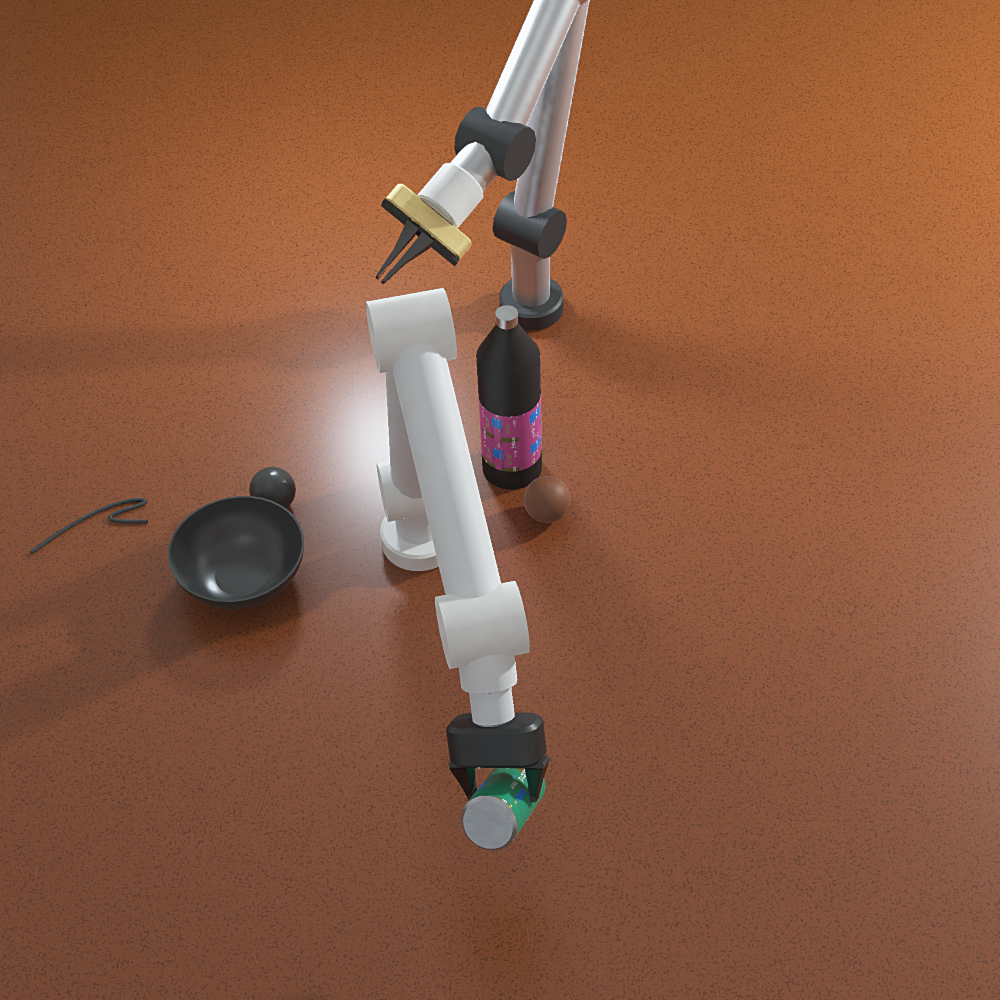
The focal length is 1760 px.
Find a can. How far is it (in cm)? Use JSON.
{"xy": [498, 809], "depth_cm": 195.1}
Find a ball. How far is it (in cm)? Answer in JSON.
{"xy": [547, 499], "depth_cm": 247.3}
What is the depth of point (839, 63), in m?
3.210
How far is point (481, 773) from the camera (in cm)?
225.3
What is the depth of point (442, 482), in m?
1.966
